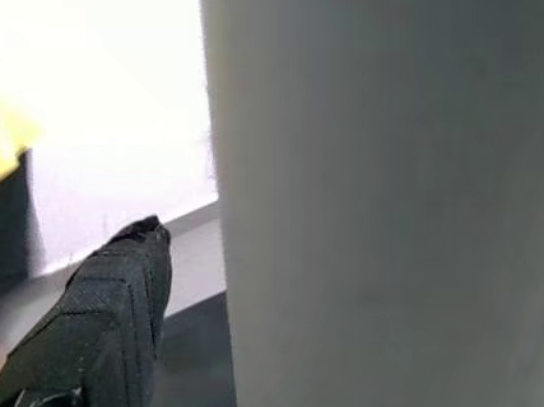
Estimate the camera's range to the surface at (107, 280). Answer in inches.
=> 3.1
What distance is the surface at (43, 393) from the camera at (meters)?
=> 0.060
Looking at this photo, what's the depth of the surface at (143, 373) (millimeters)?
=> 79
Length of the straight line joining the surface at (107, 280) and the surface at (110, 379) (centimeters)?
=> 1.7
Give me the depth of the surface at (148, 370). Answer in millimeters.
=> 81
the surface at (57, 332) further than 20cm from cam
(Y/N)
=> N
